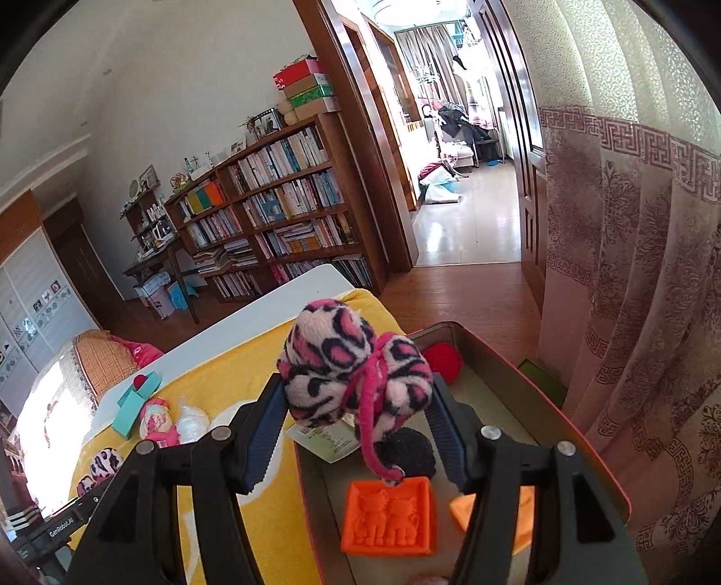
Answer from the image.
How far back from the lens is the spot at pixel (138, 388)? roughly 43 cm
depth check: the spot at pixel (554, 246) vs the spot at pixel (178, 205), which is farther the spot at pixel (178, 205)
checking depth order, the spot at pixel (183, 394) or the spot at pixel (210, 240) nearer the camera? the spot at pixel (183, 394)
